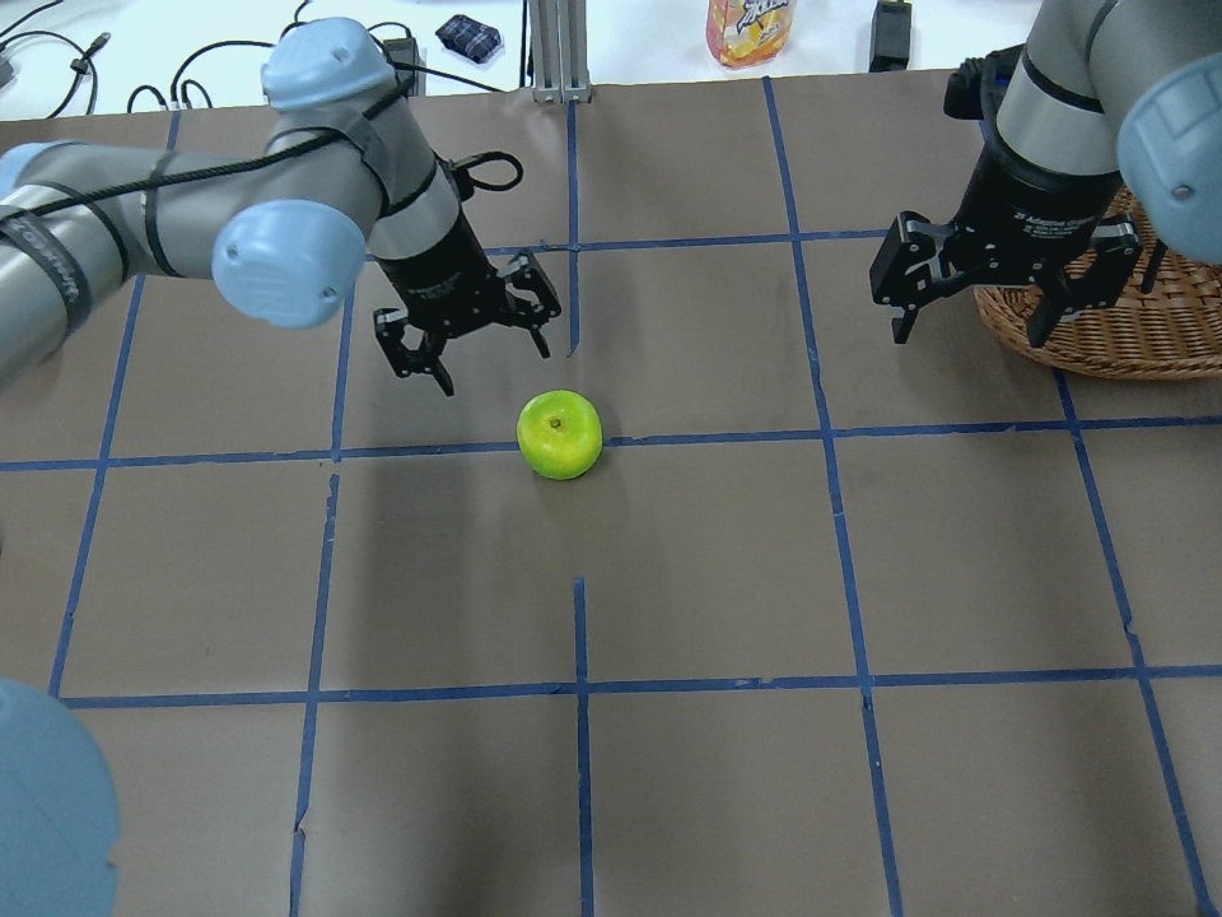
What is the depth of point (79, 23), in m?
1.294
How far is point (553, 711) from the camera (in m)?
0.775
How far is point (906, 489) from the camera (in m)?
0.845
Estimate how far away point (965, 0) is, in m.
1.212
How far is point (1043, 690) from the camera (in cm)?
76.5
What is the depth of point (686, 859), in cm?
72.1
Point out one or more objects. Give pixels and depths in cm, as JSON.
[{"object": "aluminium frame post", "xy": [559, 47], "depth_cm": 99.5}, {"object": "black power adapter", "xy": [891, 22], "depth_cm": 117.4}]
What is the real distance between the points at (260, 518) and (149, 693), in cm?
18.4
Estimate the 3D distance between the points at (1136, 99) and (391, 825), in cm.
70.3
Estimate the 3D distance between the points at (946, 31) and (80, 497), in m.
1.211
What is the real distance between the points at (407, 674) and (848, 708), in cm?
38.7
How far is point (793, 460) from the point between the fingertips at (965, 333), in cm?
26.1
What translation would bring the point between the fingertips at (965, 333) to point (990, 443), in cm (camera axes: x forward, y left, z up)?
23.4, -13.2, -7.4
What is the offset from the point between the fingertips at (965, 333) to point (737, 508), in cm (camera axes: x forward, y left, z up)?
21.8, 11.7, -13.6
